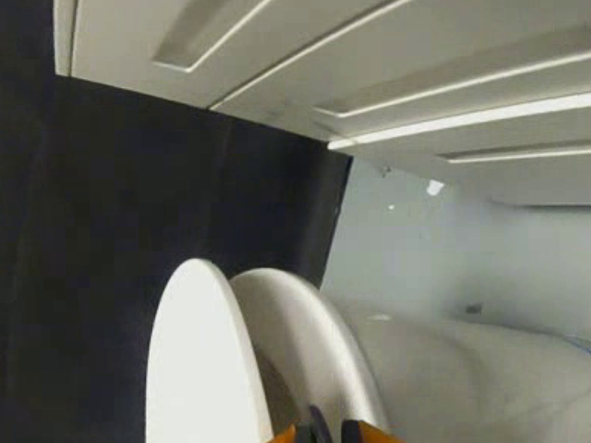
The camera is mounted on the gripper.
From where the camera sits, does point [76, 95] lie nearer than point [169, 207]? Return a boolean. True
Estimate the real-world distance between point [118, 332] and point [76, 95]. (in cm) Somewhere around 57.4cm.
How much distance separates the camera from point [146, 288]? (in cm) Maybe 103.7cm.
So how far away from us is point [118, 332] in this picture? (in cm) It's roughly 101.8cm from the lens.
Could you tell me how far apart point [89, 382] and point [69, 188] really are? (in cm) 49.3cm or so.
Please report the distance between the lens and point [207, 133]. (in cm) Maybe 103.6cm.
